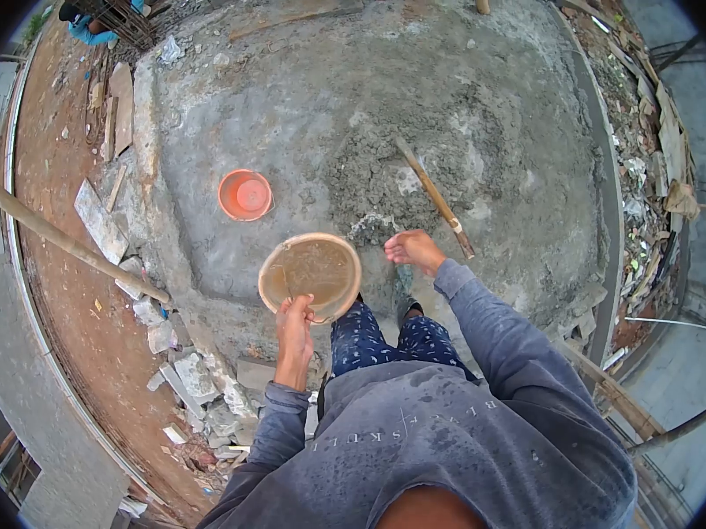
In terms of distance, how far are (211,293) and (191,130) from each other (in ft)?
3.008

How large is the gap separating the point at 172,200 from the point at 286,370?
4.071 feet

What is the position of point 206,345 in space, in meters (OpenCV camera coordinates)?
(-0.874, 0.473, 1.392)

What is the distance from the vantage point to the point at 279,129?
1.212 m

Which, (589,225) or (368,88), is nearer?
(368,88)

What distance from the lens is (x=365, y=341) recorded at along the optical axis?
66.6 cm

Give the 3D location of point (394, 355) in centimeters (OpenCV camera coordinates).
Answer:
(10.2, 22.1, 63.0)

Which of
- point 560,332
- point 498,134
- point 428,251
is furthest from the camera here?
point 560,332

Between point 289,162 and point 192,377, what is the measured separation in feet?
4.705

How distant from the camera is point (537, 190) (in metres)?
1.395

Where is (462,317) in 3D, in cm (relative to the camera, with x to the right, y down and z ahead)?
(19.3, 9.3, 44.5)

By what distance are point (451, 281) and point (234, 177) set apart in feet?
3.713

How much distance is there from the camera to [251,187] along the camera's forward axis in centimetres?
127.9

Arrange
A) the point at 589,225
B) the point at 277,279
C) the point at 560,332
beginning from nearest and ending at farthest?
the point at 277,279 → the point at 560,332 → the point at 589,225

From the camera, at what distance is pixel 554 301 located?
1566mm

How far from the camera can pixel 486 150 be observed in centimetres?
122.6

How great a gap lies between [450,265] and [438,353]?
0.282 meters

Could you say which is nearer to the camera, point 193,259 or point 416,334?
point 416,334

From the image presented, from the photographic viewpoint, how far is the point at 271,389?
1.309 ft

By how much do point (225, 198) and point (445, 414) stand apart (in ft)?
4.157

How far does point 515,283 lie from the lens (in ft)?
4.951

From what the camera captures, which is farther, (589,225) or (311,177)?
(589,225)

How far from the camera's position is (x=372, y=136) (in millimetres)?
1181
